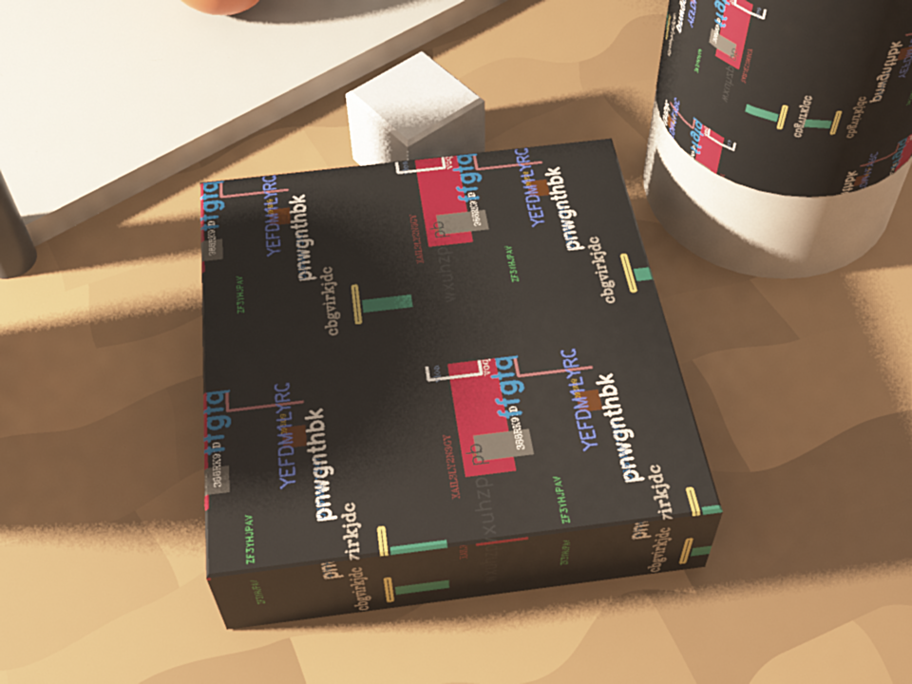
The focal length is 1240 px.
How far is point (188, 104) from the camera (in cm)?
45.8
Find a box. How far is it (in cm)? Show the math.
Position in the image: (439, 387)
Endpoints: (204, 407), (673, 346)
Apparent span = √((673 - 204)² + (407 - 346)²) = 473 px
Actual span ≈ 13.6 cm
Depth = focal length × actual span / apparent span = 1240 × 13.6 / 473 = 35.7 cm
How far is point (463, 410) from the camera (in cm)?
34.8
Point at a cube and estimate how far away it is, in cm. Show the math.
Position in the image: (414, 115)
Endpoints: (349, 113), (481, 98)
Apparent span = √((481 - 349)² + (113 - 98)²) = 133 px
Actual span ≈ 4.7 cm
Depth = focal length × actual span / apparent span = 1240 × 4.7 / 133 = 43.8 cm
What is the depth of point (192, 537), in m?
0.364
